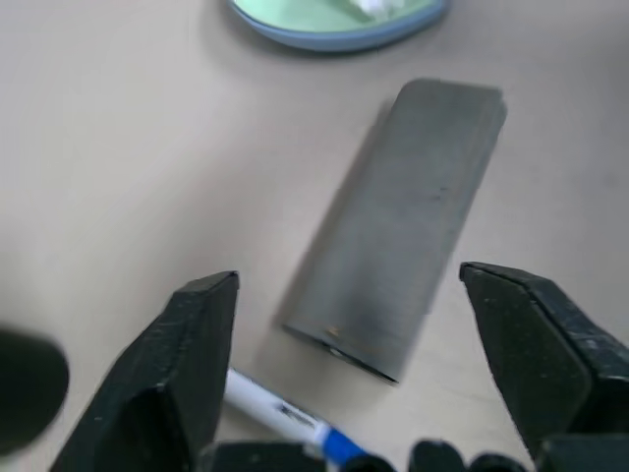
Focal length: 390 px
Given the point at 317,189 and the point at 332,360, the farther one from the lens is the point at 317,189.
As far as I can tell, the point at 129,214 is 9.9 inches from the camera.
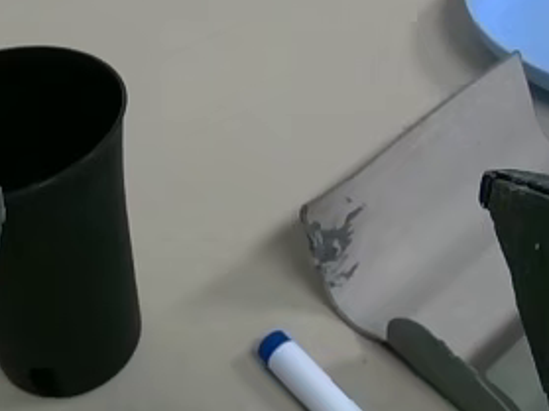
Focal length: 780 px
As far as I can tell, the point at 479,327 is 12.1 inches from the camera.
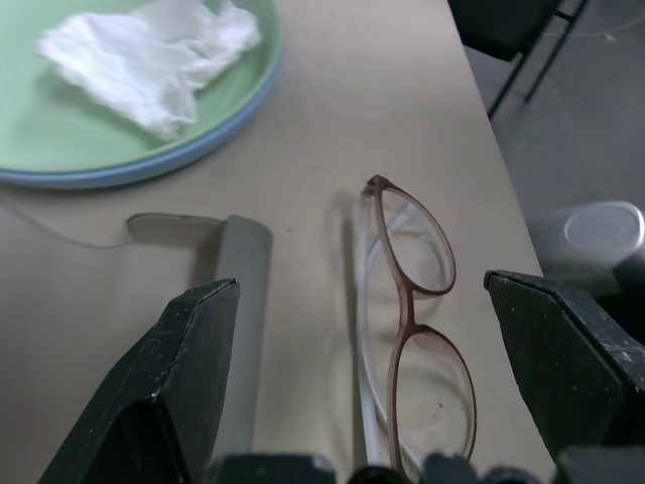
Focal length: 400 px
As far as I can tell, the point at 77,90 is 8.1 inches from the camera.
